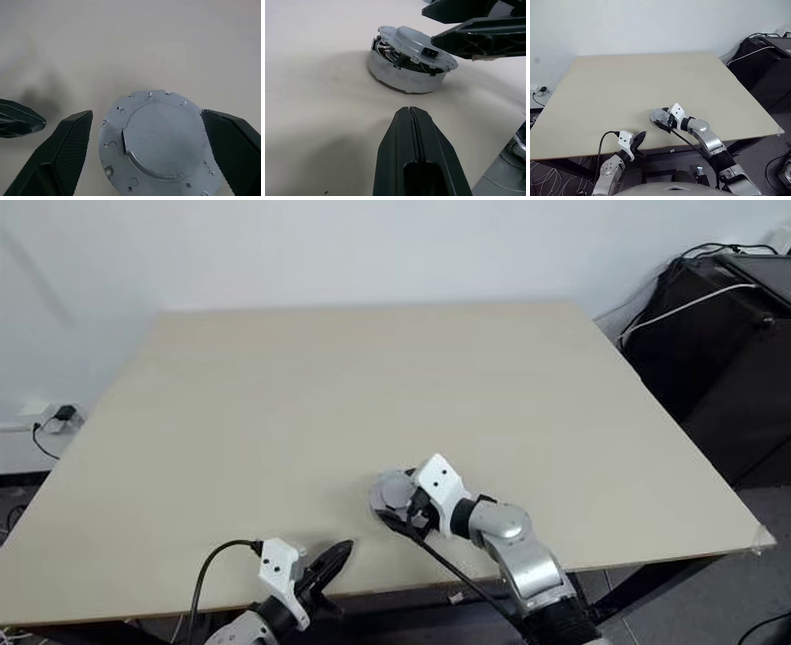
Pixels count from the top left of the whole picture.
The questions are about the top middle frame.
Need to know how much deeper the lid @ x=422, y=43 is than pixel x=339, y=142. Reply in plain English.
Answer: It's 5.0 cm deeper.
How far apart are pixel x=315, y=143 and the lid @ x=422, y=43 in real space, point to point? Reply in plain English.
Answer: About 12.5 cm, straight-line.
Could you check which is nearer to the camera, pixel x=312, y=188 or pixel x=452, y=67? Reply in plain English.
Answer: Pixel x=312, y=188 is closer.
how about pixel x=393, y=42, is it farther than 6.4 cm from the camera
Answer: Yep.
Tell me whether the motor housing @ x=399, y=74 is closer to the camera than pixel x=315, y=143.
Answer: Nope.
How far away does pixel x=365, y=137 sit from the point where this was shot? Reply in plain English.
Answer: Close to 11.2 cm.
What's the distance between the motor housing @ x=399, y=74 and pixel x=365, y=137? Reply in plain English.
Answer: I'd say 7.2 cm.
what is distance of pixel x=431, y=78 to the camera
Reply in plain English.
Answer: Around 16.3 cm.
